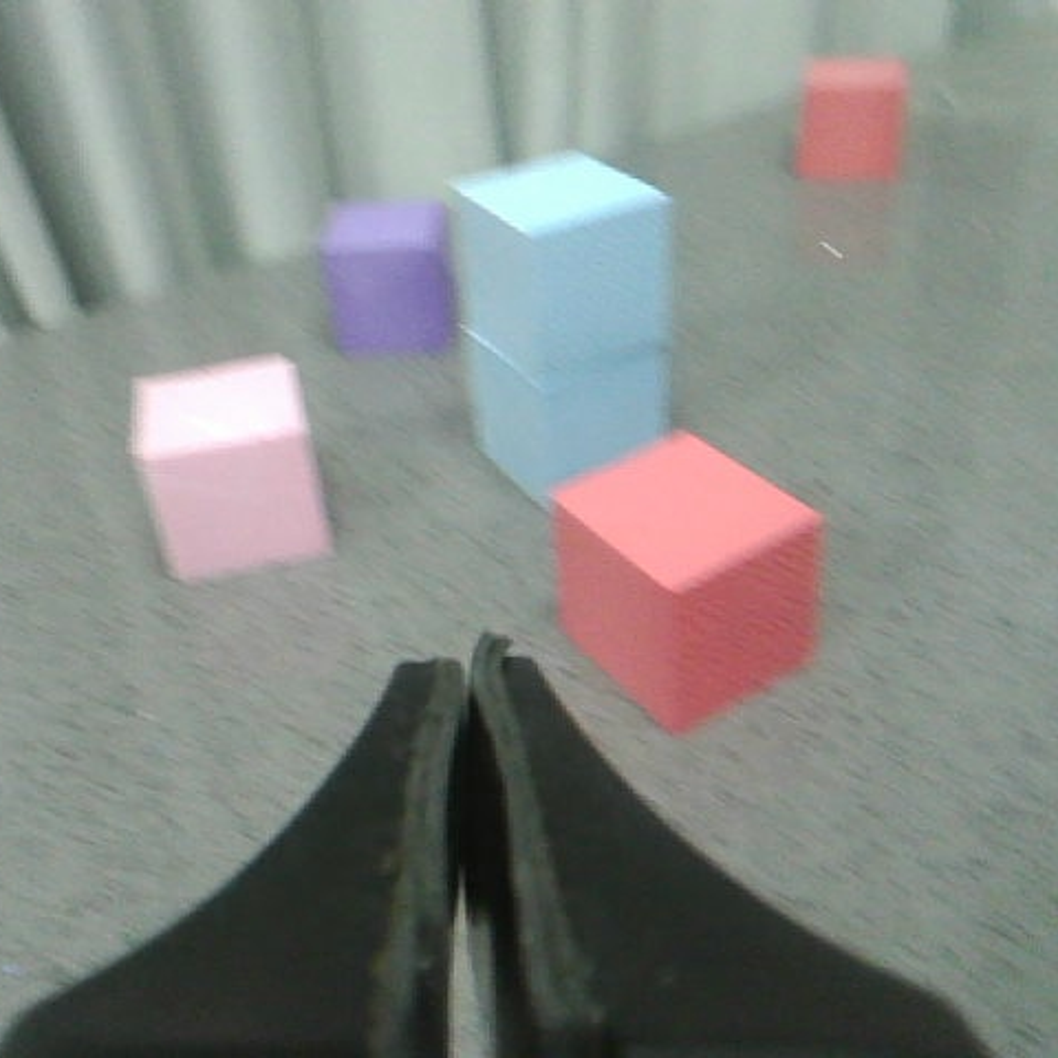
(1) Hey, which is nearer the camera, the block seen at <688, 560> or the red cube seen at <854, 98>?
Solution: the block
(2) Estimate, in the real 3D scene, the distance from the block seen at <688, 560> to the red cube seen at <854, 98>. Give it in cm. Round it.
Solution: approximately 49 cm
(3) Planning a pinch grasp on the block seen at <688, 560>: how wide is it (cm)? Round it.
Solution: approximately 9 cm
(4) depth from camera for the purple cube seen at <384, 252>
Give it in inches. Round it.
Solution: approximately 21 in
